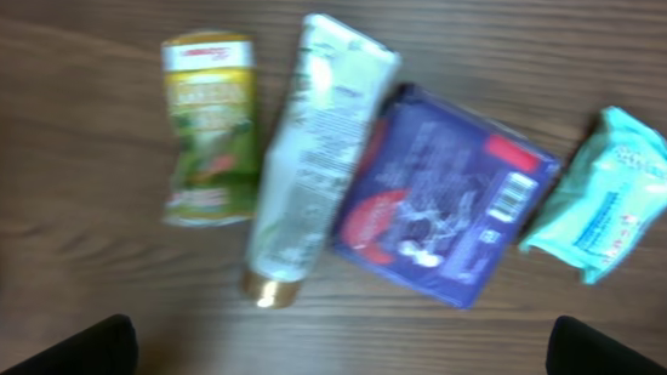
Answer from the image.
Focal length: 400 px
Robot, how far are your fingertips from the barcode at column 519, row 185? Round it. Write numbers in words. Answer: Twenty-one centimetres.
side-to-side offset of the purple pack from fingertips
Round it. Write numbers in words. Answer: Eight centimetres right.
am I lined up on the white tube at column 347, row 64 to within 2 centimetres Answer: No.
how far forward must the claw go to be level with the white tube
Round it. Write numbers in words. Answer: Twenty-one centimetres.
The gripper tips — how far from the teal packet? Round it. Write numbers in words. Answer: Thirty centimetres.
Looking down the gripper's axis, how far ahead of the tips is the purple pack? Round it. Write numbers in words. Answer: Seventeen centimetres.
